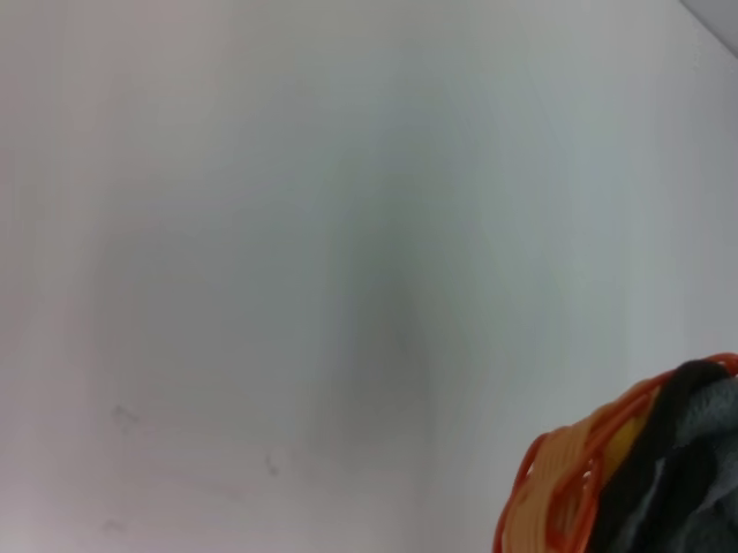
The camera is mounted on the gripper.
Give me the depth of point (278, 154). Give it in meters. Roughly 0.272 m.
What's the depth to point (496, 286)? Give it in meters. Roughly 0.366 m.
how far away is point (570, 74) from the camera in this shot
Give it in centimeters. Roughly 42.3 cm.
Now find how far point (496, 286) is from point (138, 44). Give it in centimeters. Roughly 20.9 cm.
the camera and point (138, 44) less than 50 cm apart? Yes.
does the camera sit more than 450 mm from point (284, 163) No.
